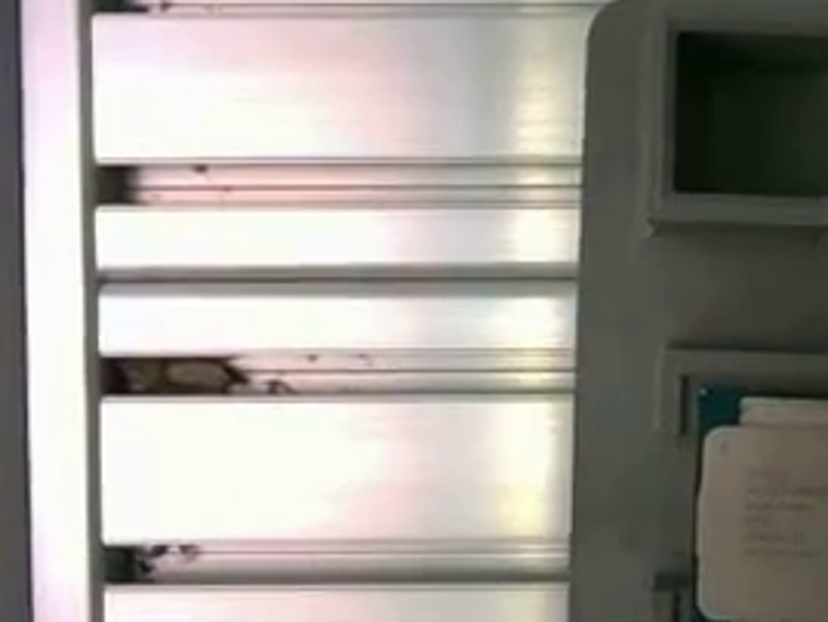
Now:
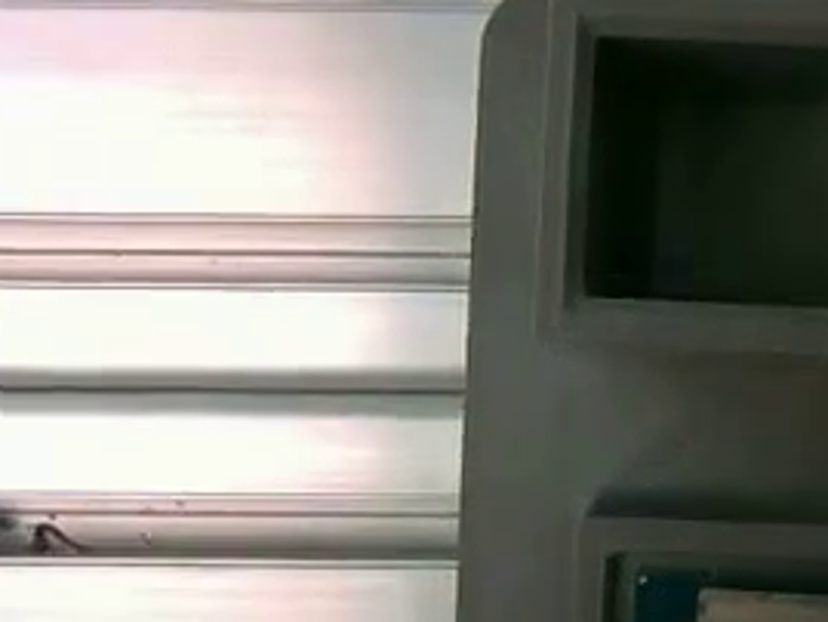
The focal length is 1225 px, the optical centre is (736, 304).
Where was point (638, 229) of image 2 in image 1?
[695, 160]
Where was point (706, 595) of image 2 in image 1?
[746, 401]
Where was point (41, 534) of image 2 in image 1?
[272, 385]
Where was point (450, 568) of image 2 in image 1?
[565, 395]
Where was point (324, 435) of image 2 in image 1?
[476, 308]
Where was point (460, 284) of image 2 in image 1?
[569, 202]
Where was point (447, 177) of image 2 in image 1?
[560, 130]
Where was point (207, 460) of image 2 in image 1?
[395, 327]
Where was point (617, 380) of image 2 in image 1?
[680, 264]
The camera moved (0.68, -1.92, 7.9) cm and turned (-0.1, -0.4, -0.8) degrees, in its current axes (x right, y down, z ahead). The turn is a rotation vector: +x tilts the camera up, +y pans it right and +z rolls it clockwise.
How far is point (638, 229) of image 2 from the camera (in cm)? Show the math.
Same point in image 1: (695, 160)
Lens distortion: small
Without the rotation = (695, 160) rotated by (0.1, 0.4, 0.8) degrees = (706, 157)
Parallax in y = 157 − 229 = -72 px
Pixels from centre = 157 − 304 = -147 px
Depth = (focal length × move down − pixels from centre × move ahead) ÷ parallax = (1225 × (-1.92) − (-147) × 7.9) ÷ (-72) = (-2352 − (-1161.3)) ÷ (-72) = -1190.7 ÷ (-72) = 16.5 cm
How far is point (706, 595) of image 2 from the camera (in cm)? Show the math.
Same point in image 1: (746, 401)
Lens distortion: small
Without the rotation = (746, 401) rotated by (0.1, 0.4, 0.8) degrees = (753, 399)
Parallax in y = 399 − 595 = -196 px
Pixels from centre = 399 − 304 = 95 px
Depth = (focal length × move down − pixels from centre × move ahead) ÷ parallax = (1225 × (-1.92) − 95 × 7.9) ÷ (-196) = (-2352 − 750.5) ÷ (-196) = -3102.5 ÷ (-196) = 15.8 cm
